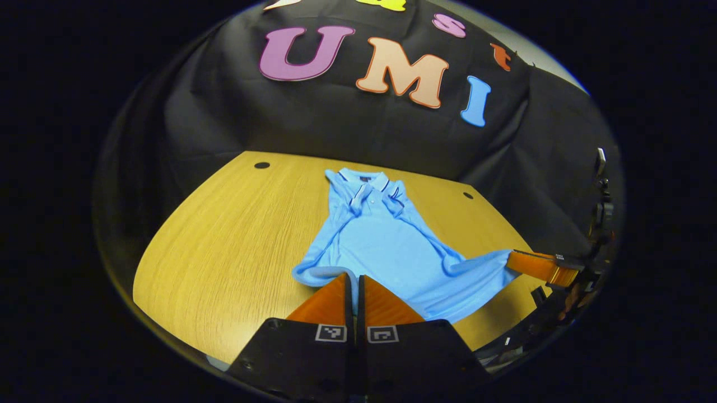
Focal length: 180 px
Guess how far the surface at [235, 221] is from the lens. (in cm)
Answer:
29.5 cm.
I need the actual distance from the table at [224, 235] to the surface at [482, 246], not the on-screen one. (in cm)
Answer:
57.9 cm.
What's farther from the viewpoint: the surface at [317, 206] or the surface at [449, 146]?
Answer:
The surface at [449, 146].
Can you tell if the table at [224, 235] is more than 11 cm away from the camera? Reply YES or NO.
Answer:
YES.
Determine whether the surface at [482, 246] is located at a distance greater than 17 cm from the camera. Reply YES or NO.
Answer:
YES.
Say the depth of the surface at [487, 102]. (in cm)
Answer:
47.9 cm.
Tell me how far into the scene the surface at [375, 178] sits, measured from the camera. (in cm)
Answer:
54.0 cm.
